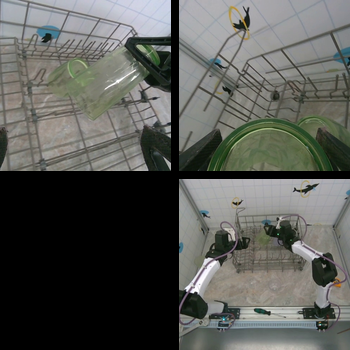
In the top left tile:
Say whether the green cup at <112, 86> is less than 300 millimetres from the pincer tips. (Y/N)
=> Y.
